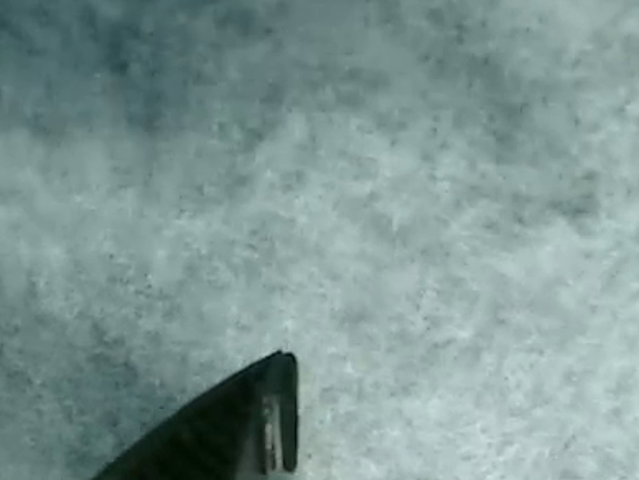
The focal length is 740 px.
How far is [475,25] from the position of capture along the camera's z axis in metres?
0.149

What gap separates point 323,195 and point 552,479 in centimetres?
9.8

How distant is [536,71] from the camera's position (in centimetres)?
15.2

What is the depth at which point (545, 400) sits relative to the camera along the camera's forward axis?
7.22 inches

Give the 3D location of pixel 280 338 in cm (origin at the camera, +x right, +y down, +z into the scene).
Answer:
(-0.9, 2.4, 17.8)

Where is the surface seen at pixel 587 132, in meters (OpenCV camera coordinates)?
(0.057, -0.023, 0.157)

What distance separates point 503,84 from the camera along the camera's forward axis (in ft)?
0.503

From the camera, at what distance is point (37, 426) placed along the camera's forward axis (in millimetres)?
188

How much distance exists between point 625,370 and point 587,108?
0.067m

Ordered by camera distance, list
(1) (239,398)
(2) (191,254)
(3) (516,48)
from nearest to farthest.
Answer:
(1) (239,398), (3) (516,48), (2) (191,254)

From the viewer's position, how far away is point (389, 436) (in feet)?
0.617

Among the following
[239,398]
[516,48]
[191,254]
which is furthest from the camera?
[191,254]

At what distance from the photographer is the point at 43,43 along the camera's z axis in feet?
0.509

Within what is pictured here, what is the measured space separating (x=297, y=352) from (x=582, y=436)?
3.00 inches

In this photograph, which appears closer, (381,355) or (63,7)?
(63,7)

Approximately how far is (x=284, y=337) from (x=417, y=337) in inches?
1.26

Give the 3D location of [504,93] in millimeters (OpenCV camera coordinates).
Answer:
(39, -31, 154)

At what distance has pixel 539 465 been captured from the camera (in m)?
0.190

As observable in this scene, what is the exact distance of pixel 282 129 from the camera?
0.159 metres

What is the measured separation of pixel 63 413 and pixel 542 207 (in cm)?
12.5

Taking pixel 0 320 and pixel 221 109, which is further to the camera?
pixel 0 320

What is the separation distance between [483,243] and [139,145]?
0.079 m
